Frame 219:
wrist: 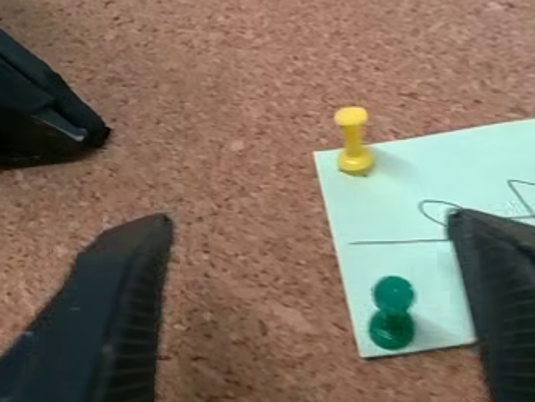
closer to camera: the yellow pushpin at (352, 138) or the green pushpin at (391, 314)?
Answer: From the camera's viewpoint, the closer of the yellow pushpin at (352, 138) and the green pushpin at (391, 314) is the green pushpin.
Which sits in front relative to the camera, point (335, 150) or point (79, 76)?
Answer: Comparing point (335, 150) with point (79, 76), the nearer to the camera is point (335, 150).
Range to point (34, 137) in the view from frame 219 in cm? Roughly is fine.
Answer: Relative to the camera, point (34, 137) in the view from frame 219 sits at a depth of 14 cm.
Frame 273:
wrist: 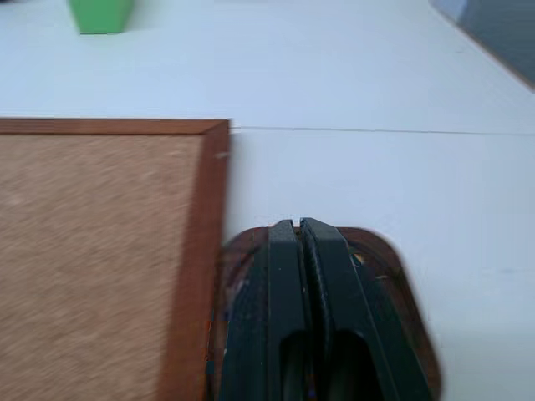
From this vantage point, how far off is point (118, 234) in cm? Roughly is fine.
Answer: The camera is separated from point (118, 234) by 17 cm.
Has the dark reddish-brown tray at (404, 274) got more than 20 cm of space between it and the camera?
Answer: No
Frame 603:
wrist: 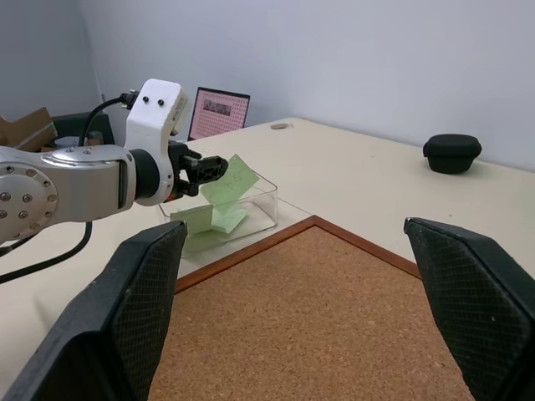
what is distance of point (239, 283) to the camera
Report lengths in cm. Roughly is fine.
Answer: The camera sees point (239, 283) at a depth of 33 cm.
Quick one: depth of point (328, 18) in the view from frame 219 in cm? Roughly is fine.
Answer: The depth at point (328, 18) in the view from frame 219 is 18 cm.
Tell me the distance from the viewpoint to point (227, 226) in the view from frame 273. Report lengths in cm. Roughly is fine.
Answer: The distance from the camera to point (227, 226) in the view from frame 273 is 18 cm.
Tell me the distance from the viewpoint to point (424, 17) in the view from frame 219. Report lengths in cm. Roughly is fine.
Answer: The range from the camera to point (424, 17) in the view from frame 219 is 17 cm.
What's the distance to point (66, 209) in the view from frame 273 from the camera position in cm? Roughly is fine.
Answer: Looking through the camera, point (66, 209) in the view from frame 273 is about 18 cm away.
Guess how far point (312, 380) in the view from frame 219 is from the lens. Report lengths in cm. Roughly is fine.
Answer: Point (312, 380) in the view from frame 219 lies at roughly 11 cm from the camera.
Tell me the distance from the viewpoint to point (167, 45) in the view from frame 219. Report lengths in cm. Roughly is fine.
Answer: The camera sees point (167, 45) in the view from frame 219 at a depth of 17 cm.
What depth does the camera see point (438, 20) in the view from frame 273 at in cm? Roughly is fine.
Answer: Point (438, 20) in the view from frame 273 has a depth from the camera of 43 cm.
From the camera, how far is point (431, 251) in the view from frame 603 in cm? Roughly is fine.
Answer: Point (431, 251) in the view from frame 603 lies at roughly 9 cm from the camera.
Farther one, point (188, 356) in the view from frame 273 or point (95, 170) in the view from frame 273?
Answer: Between point (188, 356) in the view from frame 273 and point (95, 170) in the view from frame 273, the object deeper in the scene is point (95, 170) in the view from frame 273.
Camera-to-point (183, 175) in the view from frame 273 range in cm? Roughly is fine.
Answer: Point (183, 175) in the view from frame 273 is at a depth of 20 cm.
